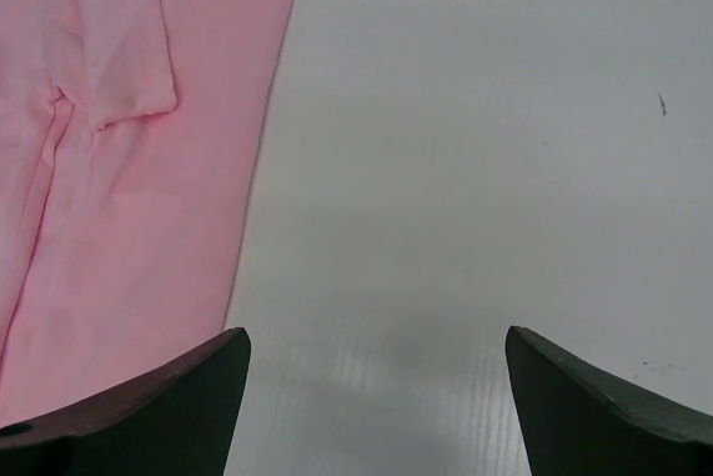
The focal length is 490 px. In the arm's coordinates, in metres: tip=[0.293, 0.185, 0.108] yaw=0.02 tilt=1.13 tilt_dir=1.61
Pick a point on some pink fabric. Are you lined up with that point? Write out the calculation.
Pink fabric: pixel (124, 85)
Going straight down, the gripper lands at: (386, 365)
Offset right in the picture ≈ -0.145 m
Offset up in the picture ≈ 0.153 m
Picture right, in the arm's axes = (cos(yaw), sin(yaw)) = (cos(0.02), sin(0.02)) = (1.000, 0.020)
Picture up, in the arm's axes = (-sin(yaw), cos(yaw)) = (-0.020, 1.000)
Move = offset right · picture right + offset up · picture up = -0.145 · (1.000, 0.020) + 0.153 · (-0.020, 1.000) = (-0.148, 0.150) m
Target = tip + move = (0.293, 0.185) + (-0.148, 0.150) = (0.145, 0.335) m
Length of the move = √((-0.148)² + 0.150²) = 0.211 m
Lined up (within 0.02 m)? 0.211 ≥ 0.02, so no
